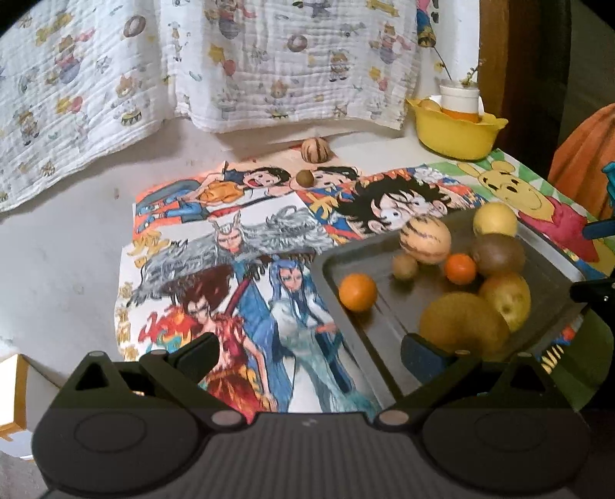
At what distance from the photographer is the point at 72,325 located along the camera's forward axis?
50.4 cm

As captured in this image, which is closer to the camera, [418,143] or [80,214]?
[80,214]

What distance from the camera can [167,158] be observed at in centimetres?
42.1

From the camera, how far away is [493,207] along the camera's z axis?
0.278m

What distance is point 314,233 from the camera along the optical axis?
0.338m

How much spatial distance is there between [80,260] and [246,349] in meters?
0.472

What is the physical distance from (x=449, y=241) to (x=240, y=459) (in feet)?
0.892

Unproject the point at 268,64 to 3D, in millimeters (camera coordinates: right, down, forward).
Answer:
(-68, -322, 367)

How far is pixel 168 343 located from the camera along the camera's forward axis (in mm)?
221

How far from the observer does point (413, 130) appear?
0.588 metres

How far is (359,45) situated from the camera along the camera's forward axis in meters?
0.396

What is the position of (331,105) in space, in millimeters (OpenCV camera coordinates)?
(38, -295, 461)

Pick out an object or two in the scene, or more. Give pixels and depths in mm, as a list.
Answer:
- cloth [215, 276]: 277 mm

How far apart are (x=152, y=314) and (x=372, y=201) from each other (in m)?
0.313

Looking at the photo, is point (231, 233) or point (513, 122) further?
point (513, 122)

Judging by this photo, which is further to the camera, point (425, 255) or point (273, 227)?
point (273, 227)

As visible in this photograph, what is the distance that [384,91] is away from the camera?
47.1cm
